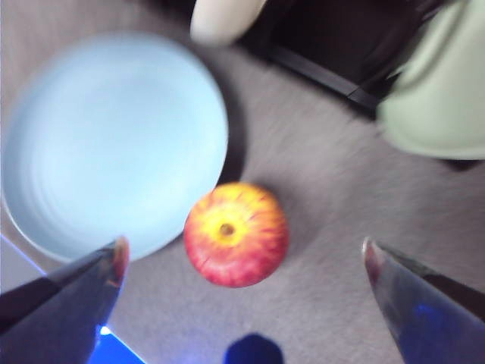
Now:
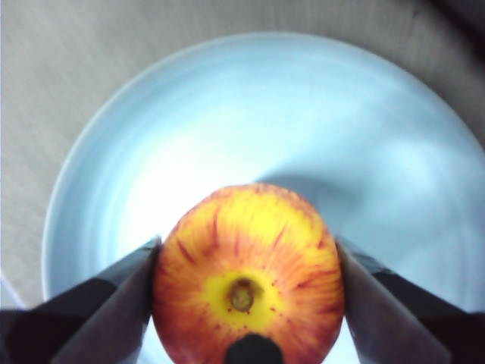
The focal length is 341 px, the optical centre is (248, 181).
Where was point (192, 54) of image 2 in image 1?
[63, 58]
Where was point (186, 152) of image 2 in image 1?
[72, 109]
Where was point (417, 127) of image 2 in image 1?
[176, 64]
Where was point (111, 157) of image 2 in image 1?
[30, 120]
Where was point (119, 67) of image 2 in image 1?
[33, 81]
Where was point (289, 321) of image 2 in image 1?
moved
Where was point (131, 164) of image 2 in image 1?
[42, 122]
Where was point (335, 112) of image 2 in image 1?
[141, 69]
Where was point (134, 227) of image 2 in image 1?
[49, 156]
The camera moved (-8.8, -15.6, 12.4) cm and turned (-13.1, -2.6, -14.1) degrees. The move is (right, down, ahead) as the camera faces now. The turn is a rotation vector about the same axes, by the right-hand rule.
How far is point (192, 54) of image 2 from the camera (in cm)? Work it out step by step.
Match in image 1: (63, 58)
Lens distortion: small
With the camera's turn undone = (63, 58) rotated by (13.1, 2.6, 14.1) degrees = (108, -82)
Shift in y = -82 - 54 = -136 px
Pixels from centre = -82 - 181 = -263 px
Depth = (focal length * move down - pixels from centre * move ahead) / shift = (341 * (-15.6) - (-263) * 12.4) / (-136) = (-5319.6 - (-3261.2)) / (-136) = -2058.4 / (-136) = 15.1 cm
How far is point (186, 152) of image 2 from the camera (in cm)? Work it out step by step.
Match in image 1: (72, 109)
Lens distortion: small
With the camera's turn undone = (72, 109) rotated by (13.1, 2.6, 14.1) degrees = (110, -18)
Shift in y = -18 - 152 = -170 px
Pixels from centre = -18 - 181 = -199 px
Depth = (focal length * move down - pixels from centre * move ahead) / shift = (341 * (-15.6) - (-199) * 12.4) / (-170) = (-5319.6 - (-2467.6)) / (-170) = -2852 / (-170) = 16.8 cm
